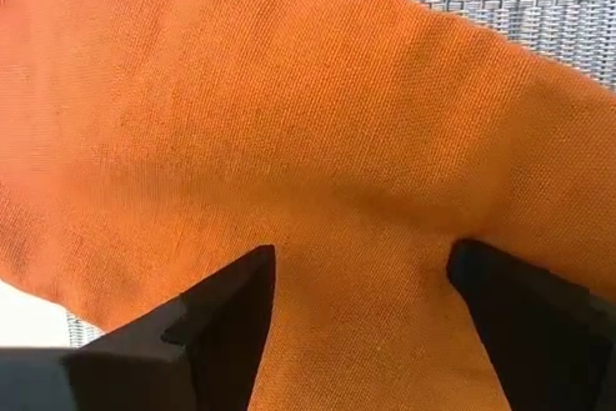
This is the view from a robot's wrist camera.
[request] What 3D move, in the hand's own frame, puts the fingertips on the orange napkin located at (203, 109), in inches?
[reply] 1.8 left / 1.5 up / 0.7 forward
